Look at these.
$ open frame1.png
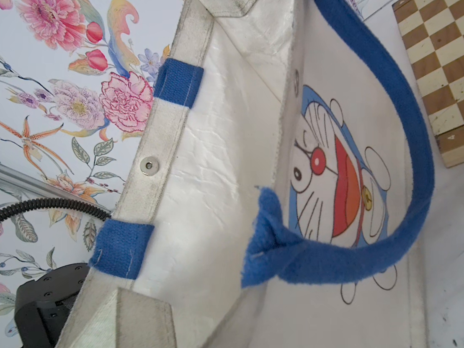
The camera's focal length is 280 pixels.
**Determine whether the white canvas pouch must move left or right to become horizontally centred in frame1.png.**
left

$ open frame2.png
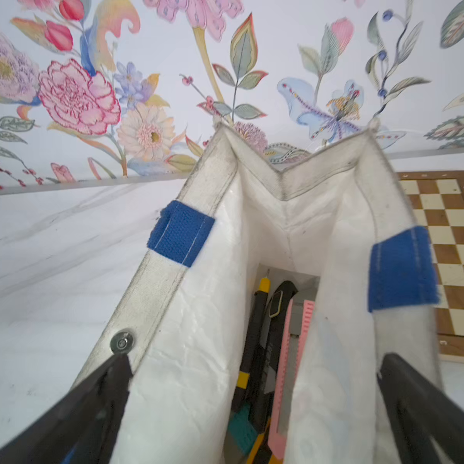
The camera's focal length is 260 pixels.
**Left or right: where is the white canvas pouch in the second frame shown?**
right

